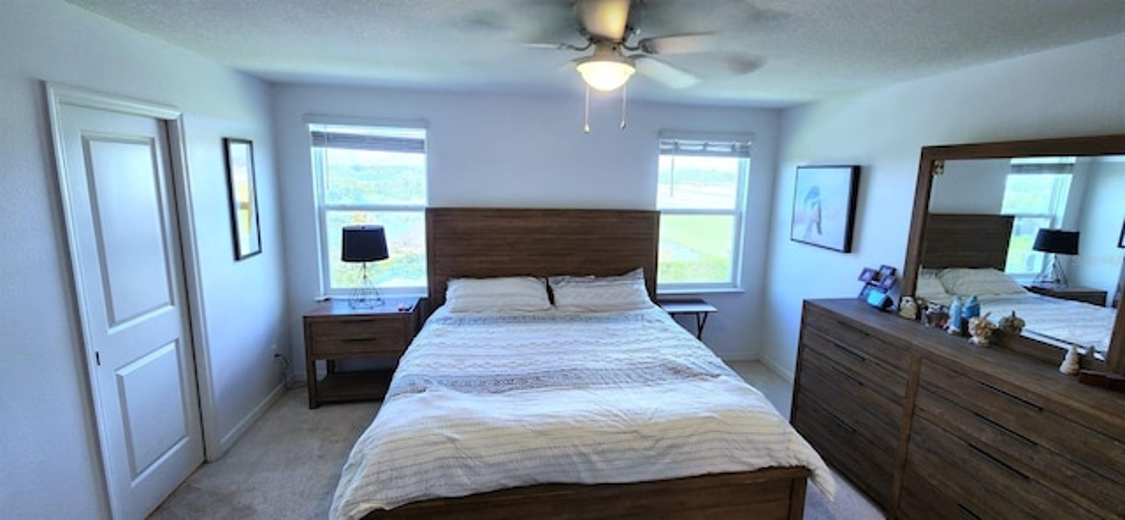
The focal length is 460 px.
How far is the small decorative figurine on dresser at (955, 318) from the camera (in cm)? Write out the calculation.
Endpoints: (955, 296), (955, 335)
Actual size ~ 19.3 cm
Apparent size = 335 - 296 = 39 px
Depth = focal length * actual size / apparent size = 460 * 19.3 / 39 = 227.6 cm
